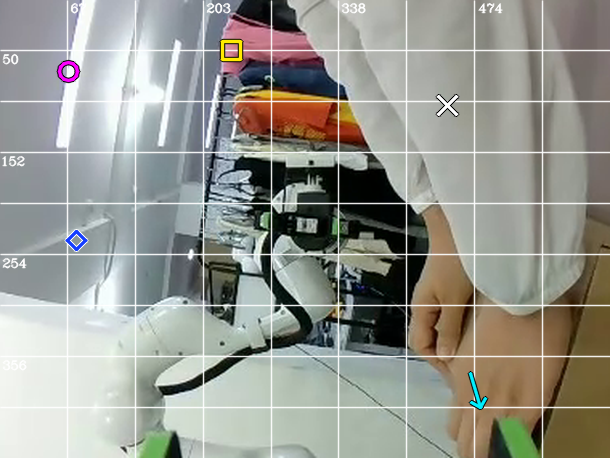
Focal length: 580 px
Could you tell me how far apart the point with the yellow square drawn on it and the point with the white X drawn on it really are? Measured in 3D, the distance from the point with the yellow square drawn on it to the point with the white X drawn on it is 6.3ft.
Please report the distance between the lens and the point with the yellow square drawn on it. From the lens, the point with the yellow square drawn on it is about 6.9ft away.
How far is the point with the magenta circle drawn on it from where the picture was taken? The picture puts the point with the magenta circle drawn on it at a depth of 10.2ft.
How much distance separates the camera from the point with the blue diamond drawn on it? In this image, the depth of the point with the blue diamond drawn on it is roughly 12.1ft.
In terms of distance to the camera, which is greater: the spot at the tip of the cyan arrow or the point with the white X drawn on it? Measured from the camera, the farther of the spot at the tip of the cyan arrow and the point with the white X drawn on it is the spot at the tip of the cyan arrow.
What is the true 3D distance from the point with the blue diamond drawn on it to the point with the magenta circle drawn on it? The distance of the point with the blue diamond drawn on it from the point with the magenta circle drawn on it is about 3.8ft.
